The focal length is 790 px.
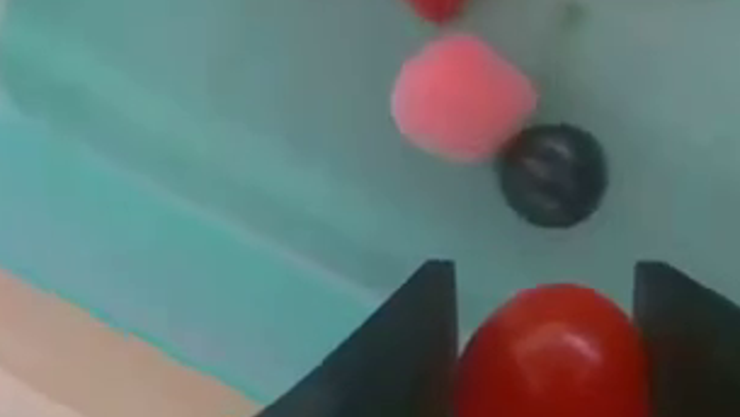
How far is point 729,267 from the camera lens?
190mm

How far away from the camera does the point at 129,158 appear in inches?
9.06

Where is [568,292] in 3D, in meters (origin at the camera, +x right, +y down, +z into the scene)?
(0.026, 0.011, 0.099)

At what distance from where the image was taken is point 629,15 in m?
0.191

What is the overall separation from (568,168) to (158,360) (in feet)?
0.421

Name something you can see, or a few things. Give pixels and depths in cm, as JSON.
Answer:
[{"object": "dark berry", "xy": [551, 175], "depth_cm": 18.0}]

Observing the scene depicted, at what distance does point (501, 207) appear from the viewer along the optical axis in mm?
204

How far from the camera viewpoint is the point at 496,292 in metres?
0.206

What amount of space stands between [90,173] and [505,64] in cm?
12.3

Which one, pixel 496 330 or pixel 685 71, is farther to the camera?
pixel 685 71

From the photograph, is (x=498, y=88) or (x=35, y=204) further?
(x=35, y=204)

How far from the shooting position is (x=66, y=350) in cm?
24.0

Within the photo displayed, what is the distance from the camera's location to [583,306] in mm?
96

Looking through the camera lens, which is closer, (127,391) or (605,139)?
(605,139)

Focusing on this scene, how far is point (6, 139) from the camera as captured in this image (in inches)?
9.44

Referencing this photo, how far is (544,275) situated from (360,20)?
0.272 ft

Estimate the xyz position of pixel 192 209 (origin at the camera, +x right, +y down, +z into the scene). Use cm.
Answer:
(-4.8, 0.0, 22.7)
